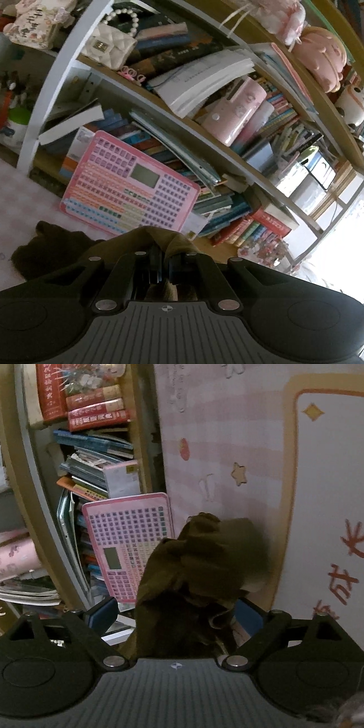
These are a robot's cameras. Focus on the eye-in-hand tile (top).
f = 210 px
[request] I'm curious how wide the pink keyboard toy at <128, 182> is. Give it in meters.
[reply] 0.21
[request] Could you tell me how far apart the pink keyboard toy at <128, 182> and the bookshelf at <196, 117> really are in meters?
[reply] 0.22
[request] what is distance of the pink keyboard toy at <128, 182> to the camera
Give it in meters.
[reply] 0.50
